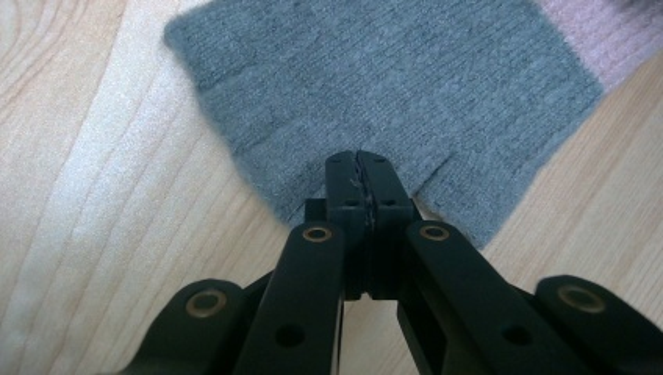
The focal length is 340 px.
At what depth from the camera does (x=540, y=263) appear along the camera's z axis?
4.75 inches

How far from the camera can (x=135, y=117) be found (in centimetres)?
10.7

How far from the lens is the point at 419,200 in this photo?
0.341 feet

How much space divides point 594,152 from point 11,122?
195 millimetres

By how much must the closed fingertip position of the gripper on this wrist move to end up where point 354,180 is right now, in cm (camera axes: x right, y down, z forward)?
(-0.4, -0.9, -2.5)

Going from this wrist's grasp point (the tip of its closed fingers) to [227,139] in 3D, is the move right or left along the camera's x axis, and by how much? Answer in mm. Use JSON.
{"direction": "left", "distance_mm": 43}

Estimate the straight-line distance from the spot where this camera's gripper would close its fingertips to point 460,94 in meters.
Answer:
0.05

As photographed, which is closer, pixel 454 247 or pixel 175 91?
pixel 454 247

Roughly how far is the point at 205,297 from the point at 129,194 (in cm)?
6.6

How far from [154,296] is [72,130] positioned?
0.06 metres

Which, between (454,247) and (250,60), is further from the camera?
(250,60)

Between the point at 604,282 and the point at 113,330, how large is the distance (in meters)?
0.17

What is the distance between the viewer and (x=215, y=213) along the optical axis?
0.11 m

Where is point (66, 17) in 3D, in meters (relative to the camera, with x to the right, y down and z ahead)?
(-0.083, -0.053, 0.105)

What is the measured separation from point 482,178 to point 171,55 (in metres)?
0.11

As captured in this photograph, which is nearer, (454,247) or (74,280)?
(454,247)

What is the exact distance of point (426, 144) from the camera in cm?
11.4

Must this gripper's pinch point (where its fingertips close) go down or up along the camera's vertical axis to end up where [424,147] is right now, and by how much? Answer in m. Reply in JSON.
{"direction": "up", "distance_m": 0.021}

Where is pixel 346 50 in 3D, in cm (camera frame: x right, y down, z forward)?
(0.5, -4.6, 11.3)

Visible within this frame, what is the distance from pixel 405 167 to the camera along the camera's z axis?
11.1cm

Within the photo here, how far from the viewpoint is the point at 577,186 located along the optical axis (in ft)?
0.40

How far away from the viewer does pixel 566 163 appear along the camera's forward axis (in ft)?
0.40

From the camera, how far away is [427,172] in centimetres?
11.3

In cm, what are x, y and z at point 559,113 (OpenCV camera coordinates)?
(8.1, -2.7, 12.0)

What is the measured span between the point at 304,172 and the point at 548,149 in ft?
0.28
